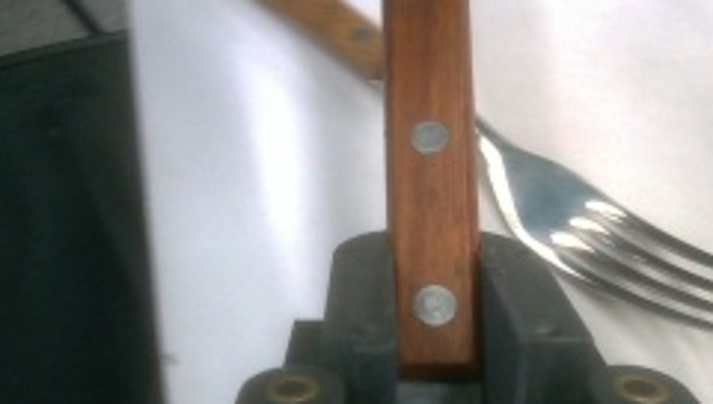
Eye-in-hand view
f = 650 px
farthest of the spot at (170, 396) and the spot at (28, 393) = spot at (28, 393)
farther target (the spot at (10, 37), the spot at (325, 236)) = spot at (10, 37)
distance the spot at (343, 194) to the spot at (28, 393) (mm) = 101
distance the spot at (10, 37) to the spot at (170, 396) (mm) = 1106
